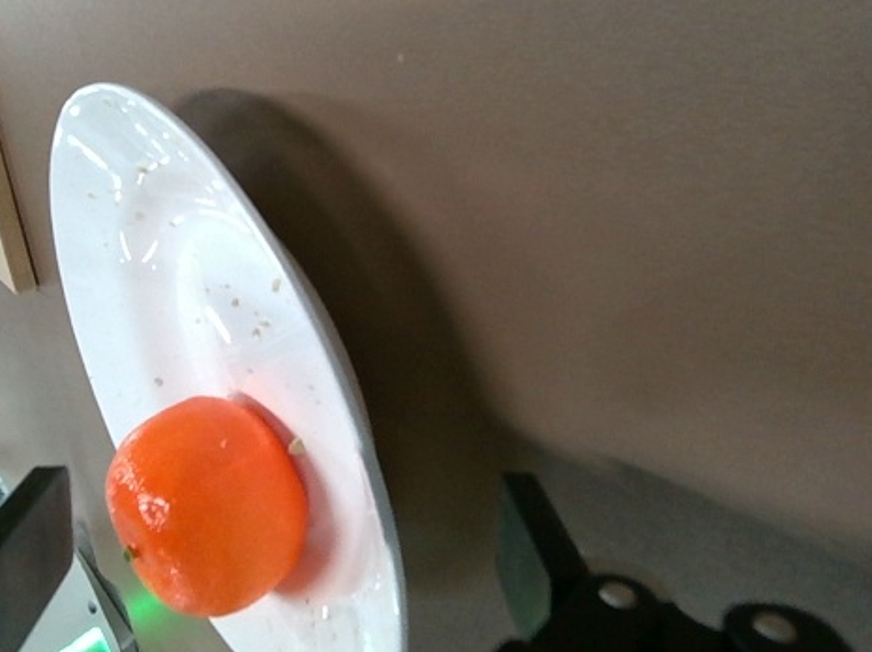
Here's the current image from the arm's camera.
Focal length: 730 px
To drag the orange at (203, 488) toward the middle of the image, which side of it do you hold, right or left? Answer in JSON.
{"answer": "right"}

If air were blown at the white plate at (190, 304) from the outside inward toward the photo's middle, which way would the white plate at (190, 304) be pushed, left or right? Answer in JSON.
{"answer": "right"}

